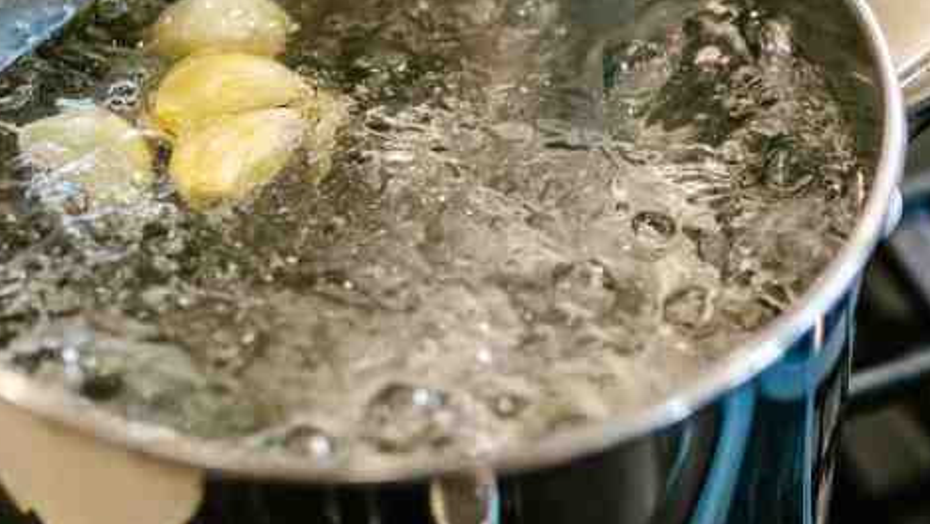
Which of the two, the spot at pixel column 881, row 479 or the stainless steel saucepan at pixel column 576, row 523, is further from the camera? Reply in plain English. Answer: The spot at pixel column 881, row 479.
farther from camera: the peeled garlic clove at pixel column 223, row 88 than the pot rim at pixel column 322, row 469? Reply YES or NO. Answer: YES
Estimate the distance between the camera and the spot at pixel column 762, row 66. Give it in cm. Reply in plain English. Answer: Approximately 58.3 cm.
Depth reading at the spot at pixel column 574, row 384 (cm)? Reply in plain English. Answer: Its depth is about 52.2 cm.
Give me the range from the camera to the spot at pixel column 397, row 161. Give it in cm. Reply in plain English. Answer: Estimated at 56.8 cm.
